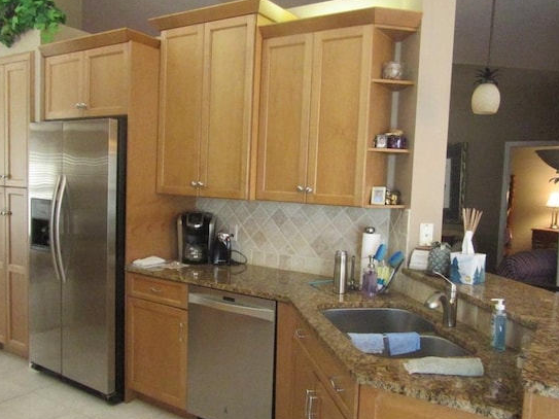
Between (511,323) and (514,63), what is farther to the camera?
(514,63)

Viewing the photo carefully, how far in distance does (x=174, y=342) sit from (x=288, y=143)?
4.56ft

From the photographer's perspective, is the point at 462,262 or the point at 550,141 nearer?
the point at 462,262

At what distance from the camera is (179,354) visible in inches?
109

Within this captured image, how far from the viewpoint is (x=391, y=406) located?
4.39 ft

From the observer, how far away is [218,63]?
287cm

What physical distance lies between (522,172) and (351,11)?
14.6 ft

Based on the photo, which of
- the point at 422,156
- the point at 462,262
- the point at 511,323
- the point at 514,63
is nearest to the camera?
the point at 511,323

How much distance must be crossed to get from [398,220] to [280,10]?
1464 mm

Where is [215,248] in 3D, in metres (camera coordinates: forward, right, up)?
(3.17, -0.44, -0.27)

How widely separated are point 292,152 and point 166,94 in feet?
3.38

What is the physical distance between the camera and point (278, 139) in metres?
2.74

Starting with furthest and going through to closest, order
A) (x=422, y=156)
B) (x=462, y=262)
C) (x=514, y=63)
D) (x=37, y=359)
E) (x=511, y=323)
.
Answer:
(x=514, y=63) > (x=37, y=359) > (x=422, y=156) > (x=462, y=262) > (x=511, y=323)

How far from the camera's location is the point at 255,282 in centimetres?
264

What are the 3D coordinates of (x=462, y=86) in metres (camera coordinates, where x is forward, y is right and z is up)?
(5.69, 2.27, 1.51)

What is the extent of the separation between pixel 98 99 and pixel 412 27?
2.05m

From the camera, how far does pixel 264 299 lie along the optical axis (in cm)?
243

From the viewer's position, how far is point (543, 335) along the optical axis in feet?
4.41

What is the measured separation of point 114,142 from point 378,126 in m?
1.60

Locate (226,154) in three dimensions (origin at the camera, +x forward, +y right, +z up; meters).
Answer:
(2.86, -0.33, 0.34)

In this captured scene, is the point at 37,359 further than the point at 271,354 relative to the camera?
Yes

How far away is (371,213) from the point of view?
9.17 ft

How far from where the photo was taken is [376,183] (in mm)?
2587
